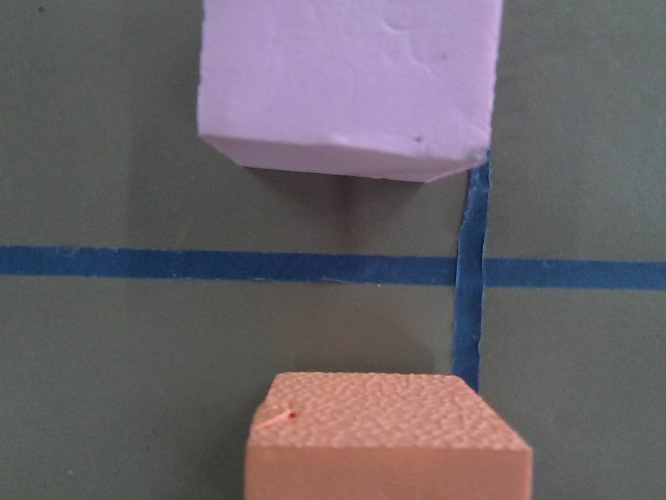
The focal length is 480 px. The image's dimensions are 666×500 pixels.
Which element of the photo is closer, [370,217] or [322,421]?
[322,421]

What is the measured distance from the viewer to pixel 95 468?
159 mm

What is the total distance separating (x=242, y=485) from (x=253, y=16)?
14.3 centimetres

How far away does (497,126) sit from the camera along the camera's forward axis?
0.16 meters

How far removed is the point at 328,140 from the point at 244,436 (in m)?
0.11

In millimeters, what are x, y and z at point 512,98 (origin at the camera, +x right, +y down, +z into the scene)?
(59, -51, 160)

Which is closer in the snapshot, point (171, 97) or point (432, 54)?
point (432, 54)

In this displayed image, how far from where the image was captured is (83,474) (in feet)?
0.52

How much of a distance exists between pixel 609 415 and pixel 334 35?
156mm

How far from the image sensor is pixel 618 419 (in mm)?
169

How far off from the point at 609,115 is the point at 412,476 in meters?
0.14

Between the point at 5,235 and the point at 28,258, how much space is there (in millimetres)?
10

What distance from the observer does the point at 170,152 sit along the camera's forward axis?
0.15m

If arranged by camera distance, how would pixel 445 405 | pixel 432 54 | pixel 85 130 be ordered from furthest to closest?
1. pixel 85 130
2. pixel 445 405
3. pixel 432 54

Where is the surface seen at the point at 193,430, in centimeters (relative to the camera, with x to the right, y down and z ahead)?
(-4.6, 5.9, 16.0)

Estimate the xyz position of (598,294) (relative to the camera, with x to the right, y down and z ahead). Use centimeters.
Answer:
(9.1, 1.4, 16.6)

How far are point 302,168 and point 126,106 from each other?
6.0 cm

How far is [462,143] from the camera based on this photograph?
0.10 m

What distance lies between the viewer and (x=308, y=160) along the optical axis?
0.416 ft

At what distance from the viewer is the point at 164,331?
158 mm

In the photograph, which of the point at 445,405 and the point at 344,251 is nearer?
the point at 445,405

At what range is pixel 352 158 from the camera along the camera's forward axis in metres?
0.12

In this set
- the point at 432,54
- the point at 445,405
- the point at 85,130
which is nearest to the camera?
the point at 432,54
